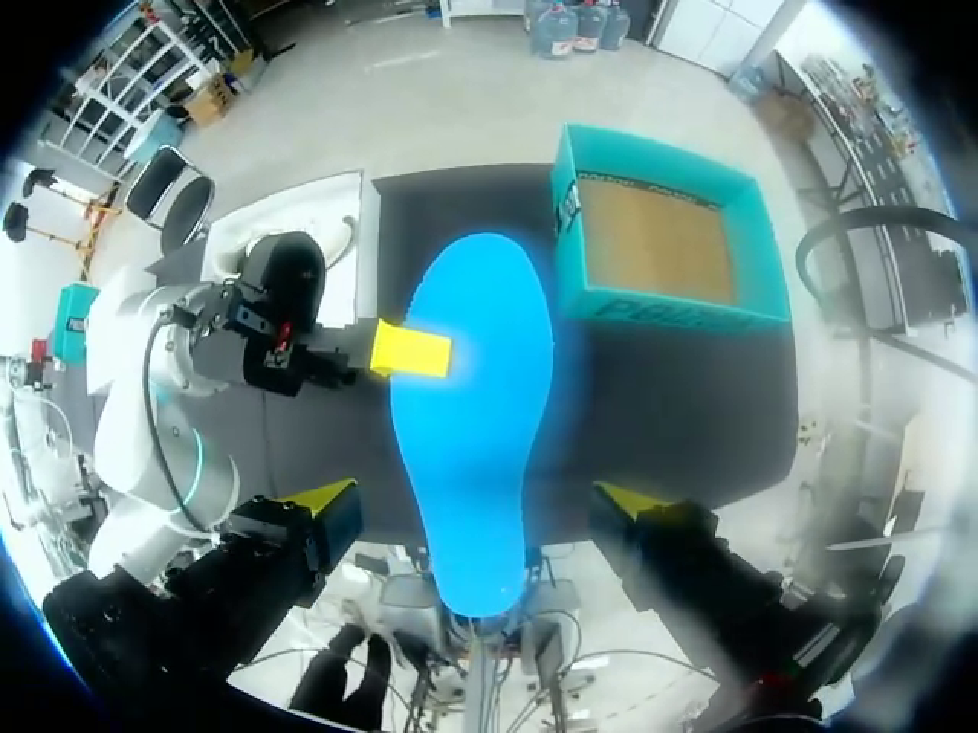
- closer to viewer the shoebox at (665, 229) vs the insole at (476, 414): The insole
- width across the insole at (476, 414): 0.08 metres
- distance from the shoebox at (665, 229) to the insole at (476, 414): 0.58 metres
